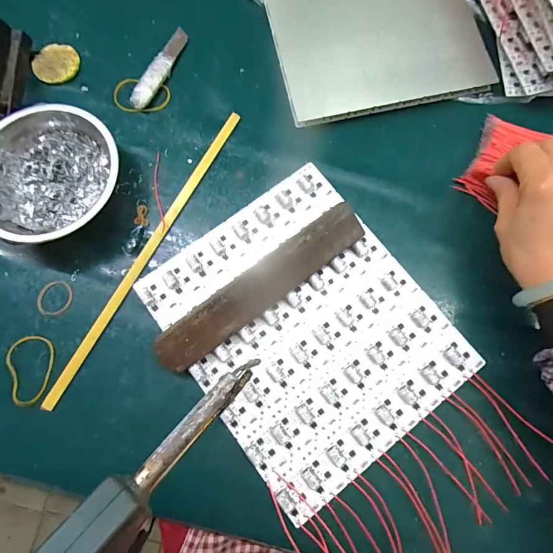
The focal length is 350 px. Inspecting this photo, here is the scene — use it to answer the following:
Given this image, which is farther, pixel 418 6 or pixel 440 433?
pixel 418 6

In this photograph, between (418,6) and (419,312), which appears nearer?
(419,312)

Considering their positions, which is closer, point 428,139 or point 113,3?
point 428,139

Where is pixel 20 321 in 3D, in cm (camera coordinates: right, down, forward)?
(-22.7, 4.0, 31.4)

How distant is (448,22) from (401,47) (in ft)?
0.191

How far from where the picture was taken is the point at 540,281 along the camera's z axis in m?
0.262

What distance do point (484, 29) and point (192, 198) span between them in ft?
1.153

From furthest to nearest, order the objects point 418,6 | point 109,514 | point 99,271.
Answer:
1. point 418,6
2. point 99,271
3. point 109,514

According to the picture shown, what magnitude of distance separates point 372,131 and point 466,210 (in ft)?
0.398

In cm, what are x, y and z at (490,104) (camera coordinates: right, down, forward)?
(22.0, -17.7, 36.4)

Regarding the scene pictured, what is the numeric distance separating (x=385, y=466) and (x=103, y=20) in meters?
0.520

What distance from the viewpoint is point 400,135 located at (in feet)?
1.164

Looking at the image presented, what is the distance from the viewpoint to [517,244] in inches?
10.76

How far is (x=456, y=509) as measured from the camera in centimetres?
27.3

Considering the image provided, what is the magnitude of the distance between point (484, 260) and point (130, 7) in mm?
457

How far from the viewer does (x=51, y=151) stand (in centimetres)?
33.5

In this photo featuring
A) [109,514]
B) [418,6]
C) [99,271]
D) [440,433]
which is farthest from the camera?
[418,6]

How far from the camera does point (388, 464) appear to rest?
0.282 meters

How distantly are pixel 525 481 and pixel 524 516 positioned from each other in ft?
0.085

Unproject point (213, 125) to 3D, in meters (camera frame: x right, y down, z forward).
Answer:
(-0.064, -0.154, 0.360)

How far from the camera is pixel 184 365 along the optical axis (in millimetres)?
289

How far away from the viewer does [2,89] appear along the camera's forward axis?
0.342 m

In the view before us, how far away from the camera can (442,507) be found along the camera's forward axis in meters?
0.272
